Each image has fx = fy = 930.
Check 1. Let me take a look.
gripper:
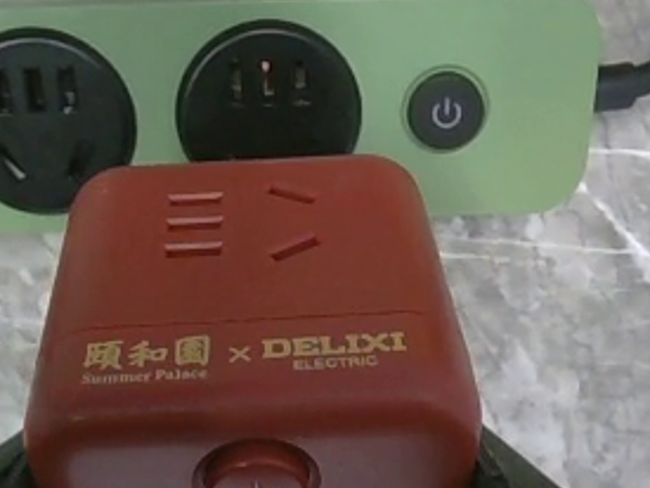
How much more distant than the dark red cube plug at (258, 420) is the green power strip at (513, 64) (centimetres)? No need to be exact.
about 8 cm
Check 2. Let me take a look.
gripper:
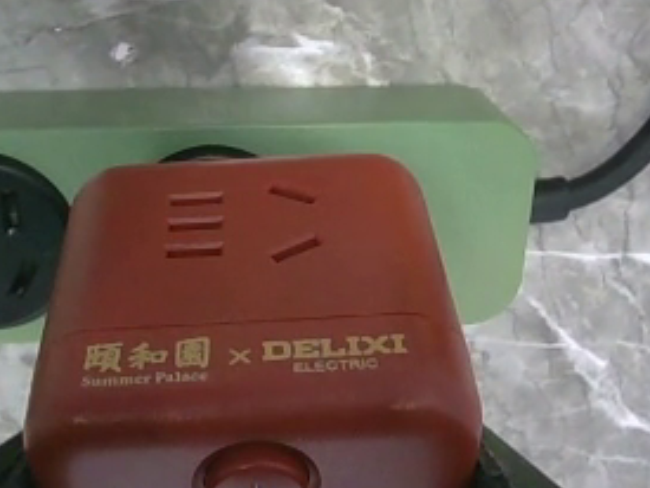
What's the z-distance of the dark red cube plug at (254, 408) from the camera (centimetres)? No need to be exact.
about 11 cm
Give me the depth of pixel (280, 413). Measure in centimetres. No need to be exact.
about 11 cm
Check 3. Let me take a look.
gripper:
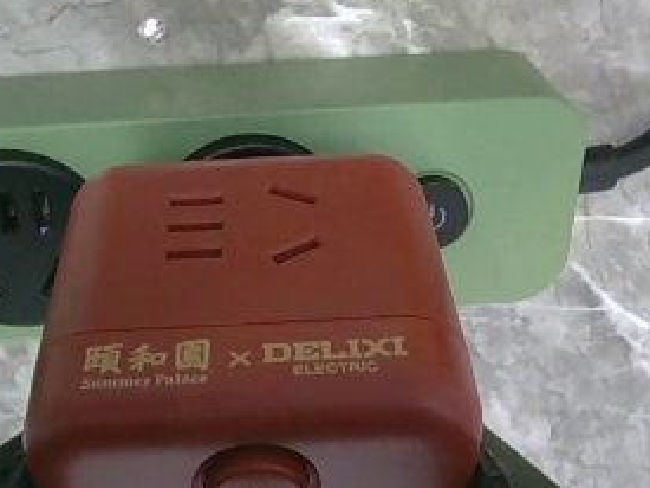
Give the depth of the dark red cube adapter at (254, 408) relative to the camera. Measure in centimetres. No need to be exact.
about 11 cm
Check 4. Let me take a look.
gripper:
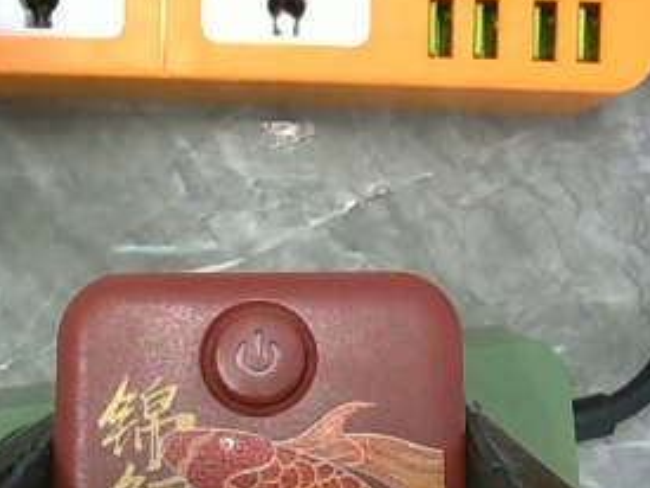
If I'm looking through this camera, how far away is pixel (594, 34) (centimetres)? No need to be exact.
about 20 cm
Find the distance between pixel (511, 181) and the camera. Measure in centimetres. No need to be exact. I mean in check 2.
about 19 cm
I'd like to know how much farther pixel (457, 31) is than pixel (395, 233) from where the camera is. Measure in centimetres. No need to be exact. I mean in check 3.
about 7 cm
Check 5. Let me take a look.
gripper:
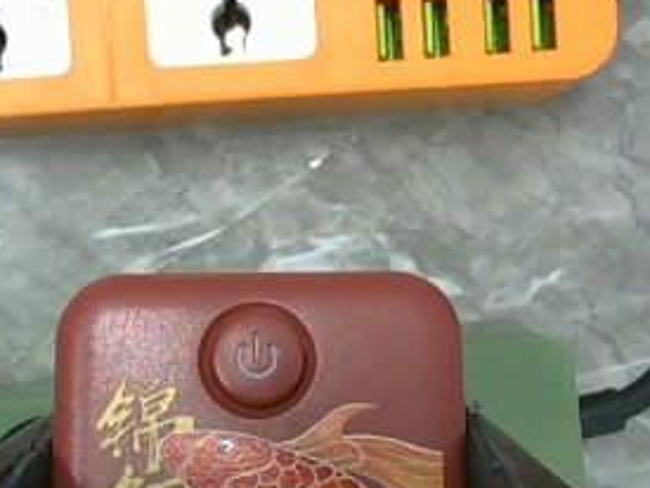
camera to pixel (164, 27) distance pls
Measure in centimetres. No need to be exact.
about 19 cm
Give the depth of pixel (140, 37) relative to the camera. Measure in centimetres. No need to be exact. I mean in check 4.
about 19 cm
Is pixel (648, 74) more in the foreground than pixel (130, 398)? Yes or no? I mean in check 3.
no
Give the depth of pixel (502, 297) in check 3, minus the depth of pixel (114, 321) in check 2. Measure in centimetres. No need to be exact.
8 cm
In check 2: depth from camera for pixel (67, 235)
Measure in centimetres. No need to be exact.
about 14 cm
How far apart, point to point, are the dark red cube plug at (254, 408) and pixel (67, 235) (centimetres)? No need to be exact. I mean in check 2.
about 5 cm
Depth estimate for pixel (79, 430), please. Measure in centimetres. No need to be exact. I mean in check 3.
about 11 cm
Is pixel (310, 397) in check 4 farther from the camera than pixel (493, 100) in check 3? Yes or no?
no
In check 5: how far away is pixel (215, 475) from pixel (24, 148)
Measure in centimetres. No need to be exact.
about 13 cm
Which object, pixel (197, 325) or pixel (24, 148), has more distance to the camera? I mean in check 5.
pixel (24, 148)
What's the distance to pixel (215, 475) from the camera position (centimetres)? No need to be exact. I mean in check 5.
about 12 cm
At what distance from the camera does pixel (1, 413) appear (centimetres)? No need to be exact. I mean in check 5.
about 19 cm
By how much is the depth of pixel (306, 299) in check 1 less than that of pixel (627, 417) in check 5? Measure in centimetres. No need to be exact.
10 cm
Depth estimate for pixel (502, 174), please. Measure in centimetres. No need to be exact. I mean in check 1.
about 20 cm
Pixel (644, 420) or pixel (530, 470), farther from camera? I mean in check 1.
pixel (644, 420)
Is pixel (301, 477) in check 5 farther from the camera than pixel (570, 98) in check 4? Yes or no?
no
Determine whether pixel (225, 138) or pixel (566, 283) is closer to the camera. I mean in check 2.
pixel (225, 138)
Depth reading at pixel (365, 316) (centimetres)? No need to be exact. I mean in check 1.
about 12 cm
